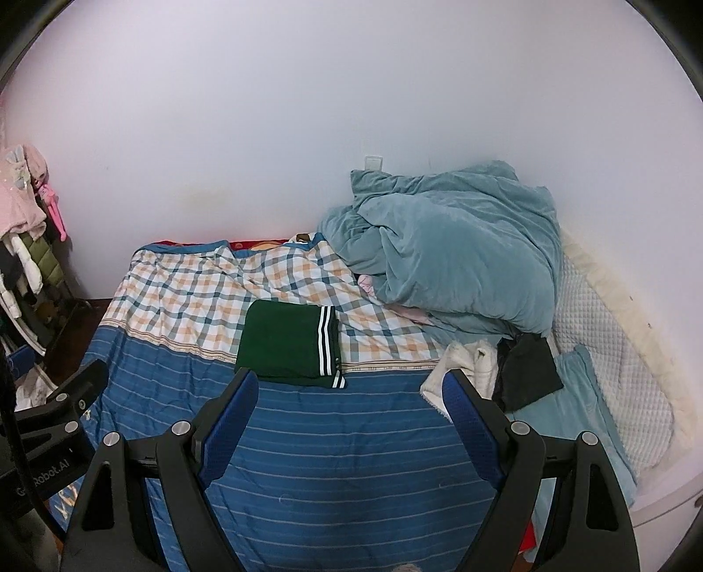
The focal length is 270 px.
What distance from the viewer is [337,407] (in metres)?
0.837

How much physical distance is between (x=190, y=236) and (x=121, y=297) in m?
0.556

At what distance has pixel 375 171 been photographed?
1.292 m

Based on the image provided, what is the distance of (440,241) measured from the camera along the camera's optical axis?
0.904 meters

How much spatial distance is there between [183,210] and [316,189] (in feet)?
2.543

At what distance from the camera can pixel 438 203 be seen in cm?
103.1

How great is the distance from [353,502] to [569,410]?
2.609 ft

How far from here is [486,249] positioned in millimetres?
893

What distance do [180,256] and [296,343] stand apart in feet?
3.215

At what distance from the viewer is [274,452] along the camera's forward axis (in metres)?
0.700

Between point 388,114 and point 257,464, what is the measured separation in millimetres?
1523

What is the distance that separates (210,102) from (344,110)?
2.163ft

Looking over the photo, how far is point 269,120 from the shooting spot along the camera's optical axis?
102.9 cm

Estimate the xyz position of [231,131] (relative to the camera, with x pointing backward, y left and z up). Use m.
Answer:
(-1.026, 0.591, 0.820)

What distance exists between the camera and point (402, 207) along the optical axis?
3.306ft

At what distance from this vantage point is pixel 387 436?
2.517ft

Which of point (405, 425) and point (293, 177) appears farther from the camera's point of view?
point (293, 177)

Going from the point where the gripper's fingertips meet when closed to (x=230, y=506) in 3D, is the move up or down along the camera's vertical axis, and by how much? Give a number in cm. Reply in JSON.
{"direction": "down", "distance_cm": 55.0}

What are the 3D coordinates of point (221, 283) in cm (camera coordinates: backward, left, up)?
(-123.1, 65.6, 8.4)

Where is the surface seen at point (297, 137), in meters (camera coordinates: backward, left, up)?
(-1.119, 0.268, 0.794)

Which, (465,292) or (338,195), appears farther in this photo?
(338,195)

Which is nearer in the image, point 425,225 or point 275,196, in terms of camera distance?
point 425,225

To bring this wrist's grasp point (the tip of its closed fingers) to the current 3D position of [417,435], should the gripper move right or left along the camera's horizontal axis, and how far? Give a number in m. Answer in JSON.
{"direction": "right", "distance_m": 0.206}

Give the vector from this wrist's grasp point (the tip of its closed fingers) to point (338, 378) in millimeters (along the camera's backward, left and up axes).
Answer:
(-774, 50, -231)

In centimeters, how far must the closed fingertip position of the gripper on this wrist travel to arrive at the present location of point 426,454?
77.7
